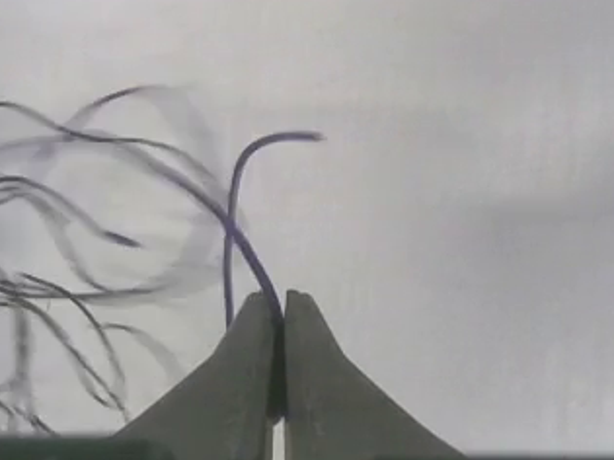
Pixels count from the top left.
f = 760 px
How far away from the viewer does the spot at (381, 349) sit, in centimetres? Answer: 28.4 cm.
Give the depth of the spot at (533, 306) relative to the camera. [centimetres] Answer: 26.1 cm.
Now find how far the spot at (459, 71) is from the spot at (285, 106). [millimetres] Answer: 67 mm.
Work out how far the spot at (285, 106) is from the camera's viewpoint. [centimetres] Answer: 29.0 cm.
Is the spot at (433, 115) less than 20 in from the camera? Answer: Yes.
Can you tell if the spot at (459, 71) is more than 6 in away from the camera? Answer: Yes.
